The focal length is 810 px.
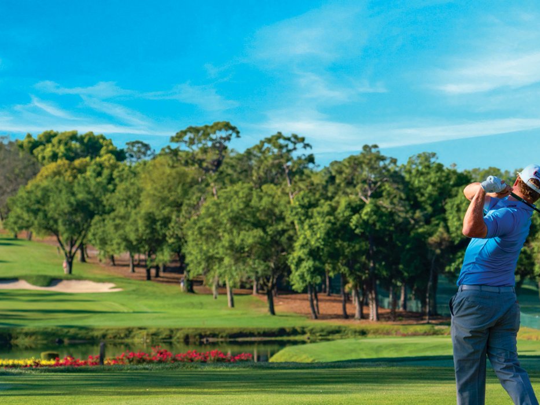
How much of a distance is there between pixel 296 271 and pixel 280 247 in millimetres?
5780

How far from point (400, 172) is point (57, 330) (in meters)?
29.4

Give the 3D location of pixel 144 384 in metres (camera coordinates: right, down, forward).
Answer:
(-2.15, 3.11, 13.75)

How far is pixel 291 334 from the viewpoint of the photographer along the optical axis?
1948 inches

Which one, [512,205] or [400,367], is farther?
[400,367]

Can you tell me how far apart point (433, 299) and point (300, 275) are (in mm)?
10834

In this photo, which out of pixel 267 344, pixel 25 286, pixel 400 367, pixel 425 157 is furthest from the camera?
pixel 25 286

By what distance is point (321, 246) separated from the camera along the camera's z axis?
53.6 meters

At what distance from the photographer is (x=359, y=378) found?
14577 millimetres

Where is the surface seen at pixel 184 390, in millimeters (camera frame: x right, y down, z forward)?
(-1302, 2881, 12320)

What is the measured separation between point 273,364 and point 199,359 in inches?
247

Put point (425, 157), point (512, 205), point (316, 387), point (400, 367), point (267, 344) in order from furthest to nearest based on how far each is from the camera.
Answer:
point (425, 157)
point (267, 344)
point (400, 367)
point (316, 387)
point (512, 205)

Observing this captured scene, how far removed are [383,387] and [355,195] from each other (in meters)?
50.6

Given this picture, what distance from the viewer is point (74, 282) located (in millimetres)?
78503

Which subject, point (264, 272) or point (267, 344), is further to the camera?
point (264, 272)

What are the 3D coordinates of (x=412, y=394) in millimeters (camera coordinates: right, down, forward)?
(2004, 2702, 11387)

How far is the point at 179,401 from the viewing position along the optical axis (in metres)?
10.6

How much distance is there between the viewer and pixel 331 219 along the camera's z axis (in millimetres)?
54279

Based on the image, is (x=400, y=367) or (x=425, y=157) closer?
(x=400, y=367)

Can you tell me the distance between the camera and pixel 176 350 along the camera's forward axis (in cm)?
4166

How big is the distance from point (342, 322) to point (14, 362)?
1247 inches

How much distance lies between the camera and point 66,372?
57.2 ft

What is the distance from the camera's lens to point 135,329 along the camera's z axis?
4774 cm
